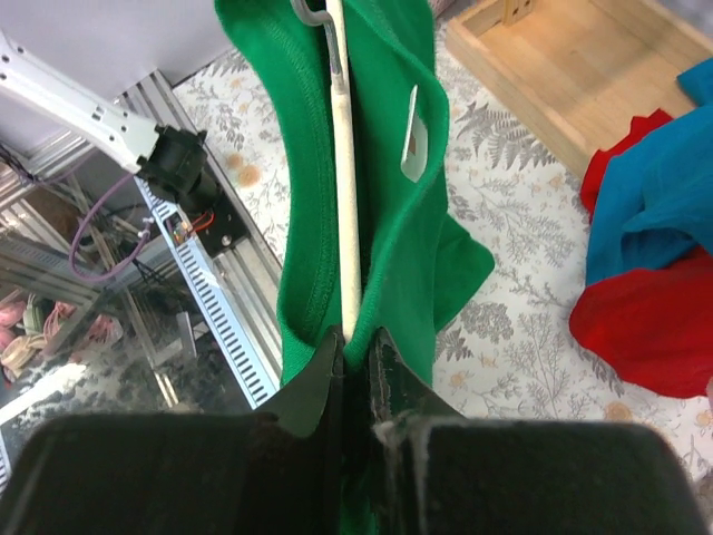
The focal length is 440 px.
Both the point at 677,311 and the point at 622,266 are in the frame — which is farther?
the point at 622,266

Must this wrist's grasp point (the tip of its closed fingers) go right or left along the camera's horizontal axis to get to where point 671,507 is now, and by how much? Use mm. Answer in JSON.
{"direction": "right", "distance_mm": 22}

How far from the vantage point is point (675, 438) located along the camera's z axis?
0.485 metres

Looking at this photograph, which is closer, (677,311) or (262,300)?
(677,311)

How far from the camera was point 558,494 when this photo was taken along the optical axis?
0.030 m

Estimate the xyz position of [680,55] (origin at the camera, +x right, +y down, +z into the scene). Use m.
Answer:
(0.452, -0.307, 0.609)

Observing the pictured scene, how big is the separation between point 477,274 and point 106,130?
1.594 feet

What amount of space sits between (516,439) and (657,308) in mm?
370

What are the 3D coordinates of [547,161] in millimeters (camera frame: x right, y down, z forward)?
(266, -158, 616)

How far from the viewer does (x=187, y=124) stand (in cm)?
74.6

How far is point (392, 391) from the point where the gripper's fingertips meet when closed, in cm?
6.4

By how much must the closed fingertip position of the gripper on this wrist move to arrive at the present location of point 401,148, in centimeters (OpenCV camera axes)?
(1.7, -6.7, 2.1)

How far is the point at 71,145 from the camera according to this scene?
2.567ft

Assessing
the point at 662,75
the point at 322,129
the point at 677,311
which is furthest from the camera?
the point at 662,75

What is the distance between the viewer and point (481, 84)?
0.674 metres

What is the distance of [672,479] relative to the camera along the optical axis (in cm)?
3.2

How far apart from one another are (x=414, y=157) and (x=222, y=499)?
0.156 m

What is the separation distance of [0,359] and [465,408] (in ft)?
2.451

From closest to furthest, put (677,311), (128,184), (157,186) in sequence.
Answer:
(677,311) → (157,186) → (128,184)

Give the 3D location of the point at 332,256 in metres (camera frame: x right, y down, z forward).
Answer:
(-0.011, -0.006, 0.173)

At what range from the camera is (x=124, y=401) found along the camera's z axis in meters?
0.637

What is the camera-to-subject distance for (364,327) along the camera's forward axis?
5.02 inches

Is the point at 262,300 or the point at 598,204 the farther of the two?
the point at 262,300

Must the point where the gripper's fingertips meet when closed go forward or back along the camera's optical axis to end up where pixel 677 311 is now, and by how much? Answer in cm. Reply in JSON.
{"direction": "forward", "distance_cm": 16.4}

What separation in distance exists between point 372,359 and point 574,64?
716 millimetres

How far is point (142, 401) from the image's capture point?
628 mm

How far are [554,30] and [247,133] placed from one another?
515mm
